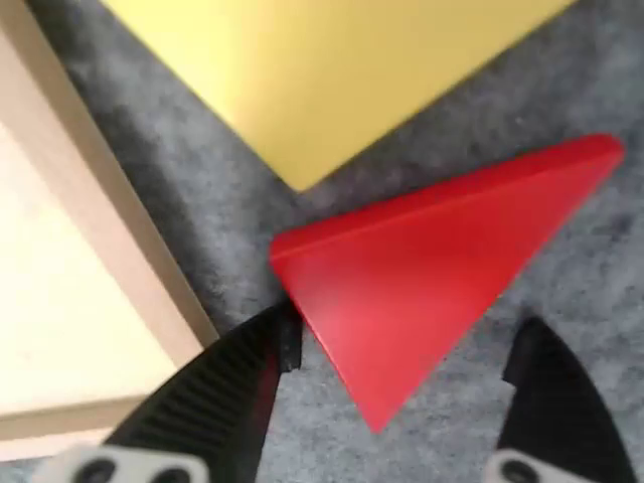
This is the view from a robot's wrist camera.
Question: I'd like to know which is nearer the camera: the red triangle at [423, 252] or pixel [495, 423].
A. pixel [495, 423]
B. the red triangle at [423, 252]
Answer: B. the red triangle at [423, 252]

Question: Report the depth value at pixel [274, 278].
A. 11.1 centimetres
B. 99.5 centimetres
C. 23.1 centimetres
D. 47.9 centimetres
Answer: A. 11.1 centimetres

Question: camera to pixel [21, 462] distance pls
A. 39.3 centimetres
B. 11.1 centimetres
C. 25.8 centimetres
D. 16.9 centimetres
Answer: D. 16.9 centimetres

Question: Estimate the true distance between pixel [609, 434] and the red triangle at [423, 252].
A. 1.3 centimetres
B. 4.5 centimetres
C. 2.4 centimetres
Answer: B. 4.5 centimetres

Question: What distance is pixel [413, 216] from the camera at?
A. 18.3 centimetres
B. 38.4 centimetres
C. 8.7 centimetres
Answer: C. 8.7 centimetres

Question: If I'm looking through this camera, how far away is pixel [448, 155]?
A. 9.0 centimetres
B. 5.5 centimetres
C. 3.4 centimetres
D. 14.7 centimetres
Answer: A. 9.0 centimetres

